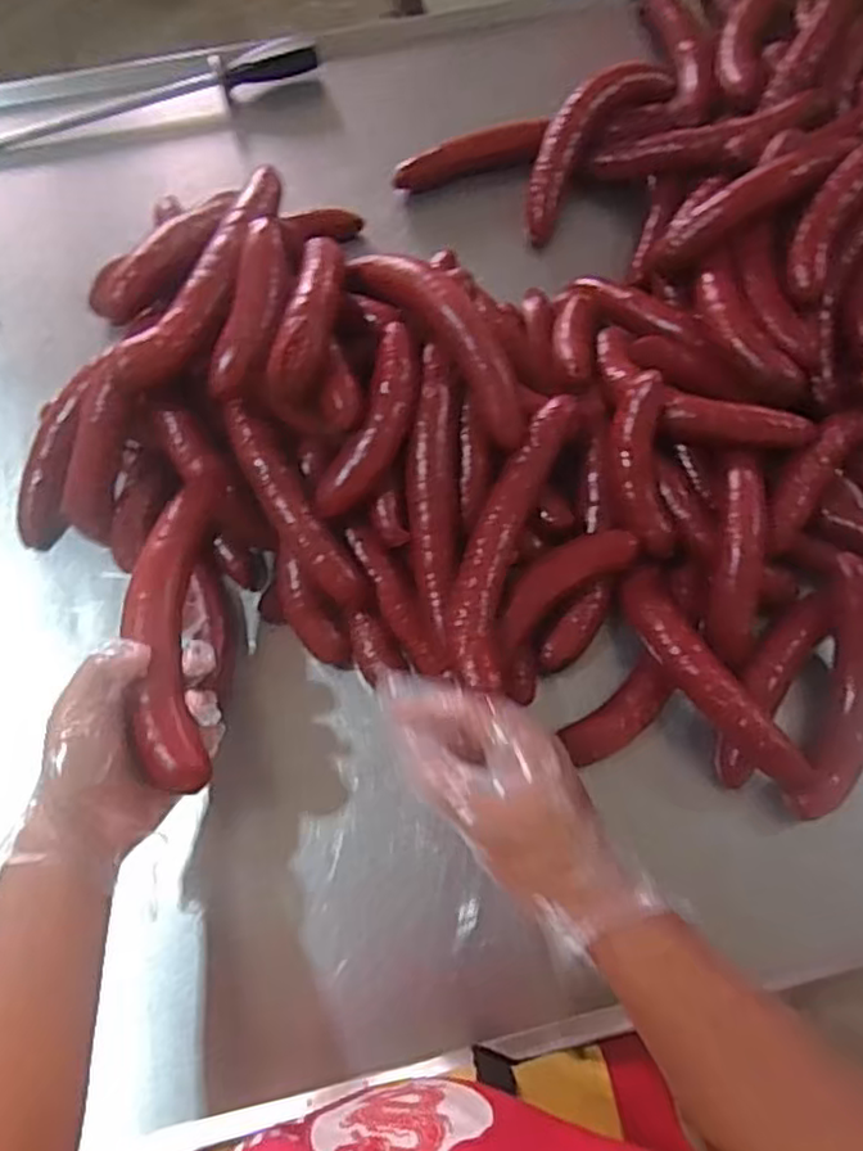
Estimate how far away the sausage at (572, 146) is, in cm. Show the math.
Endpoints: (669, 71), (528, 238)
Actual size ~ 23.4 cm
Size in the image = sqrt((669 - 528)**2 + (238 - 71)**2) = 219 px
Focal length ~ 790 px
Distance = focal length * actual size / size in the image = 790 * 23.4 / 219 = 84.4 cm
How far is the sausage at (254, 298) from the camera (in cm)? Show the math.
Endpoints: (277, 219), (228, 398)
Actual size ~ 14.8 cm
Size in the image = sqrt((277 - 228)**2 + (398 - 219)**2) = 186 px
Distance = focal length * actual size / size in the image = 790 * 14.8 / 186 = 62.9 cm
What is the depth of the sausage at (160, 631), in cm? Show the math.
Endpoints: (184, 484), (178, 794)
Actual size ~ 22.6 cm
Size in the image = sqrt((184 - 178)**2 + (794 - 484)**2) = 310 px
Distance = focal length * actual size / size in the image = 790 * 22.6 / 310 = 57.6 cm
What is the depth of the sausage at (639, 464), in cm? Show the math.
Endpoints: (642, 372), (652, 554)
Actual size ~ 15.6 cm
Size in the image = sqrt((652 - 642)**2 + (554 - 372)**2) = 182 px
Distance = focal length * actual size / size in the image = 790 * 15.6 / 182 = 67.7 cm
